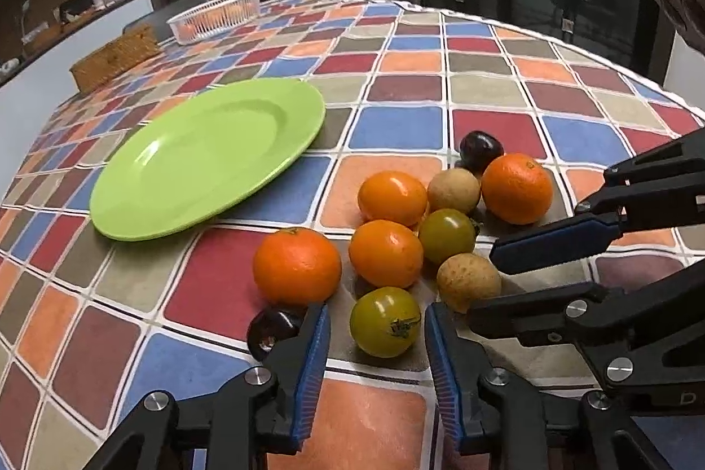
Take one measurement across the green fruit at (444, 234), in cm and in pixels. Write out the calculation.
Real span ≈ 2.6 cm
Edges: (422, 243), (473, 223)
Apparent span = √((473 − 422)² + (243 − 223)²) = 55 px
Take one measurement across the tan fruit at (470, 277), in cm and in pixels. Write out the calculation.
Real span ≈ 2.6 cm
Edges: (440, 293), (493, 266)
Apparent span = √((493 − 440)² + (293 − 266)²) = 59 px
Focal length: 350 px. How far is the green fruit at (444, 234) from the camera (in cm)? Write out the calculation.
Depth = focal length × real span / apparent span = 350 × 2.6 / 55 = 16.5 cm
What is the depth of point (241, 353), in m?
0.146
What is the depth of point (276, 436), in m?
0.066
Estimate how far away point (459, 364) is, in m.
0.086
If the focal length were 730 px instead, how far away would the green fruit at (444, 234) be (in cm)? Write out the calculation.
Depth = focal length × real span / apparent span = 730 × 2.6 / 55 = 34.5 cm
